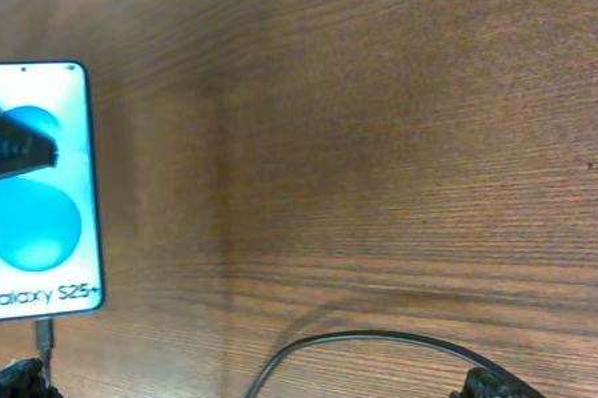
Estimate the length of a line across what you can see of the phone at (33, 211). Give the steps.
Physical size: about 15.5 cm
Edges: (22, 63), (41, 315)
Size in the image = sqrt((41 - 22)^2 + (315 - 63)^2) = 253 px
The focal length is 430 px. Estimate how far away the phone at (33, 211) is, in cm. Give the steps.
Distance from the camera = focal length * physical size / size in the image = 430 * 15.5 / 253 = 26.3 cm
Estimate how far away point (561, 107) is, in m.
0.182
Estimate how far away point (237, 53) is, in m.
0.286
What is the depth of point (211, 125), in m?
0.297
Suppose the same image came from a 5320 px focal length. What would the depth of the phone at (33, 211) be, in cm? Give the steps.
Distance from the camera = focal length * physical size / size in the image = 5320 * 15.5 / 253 = 325.9 cm
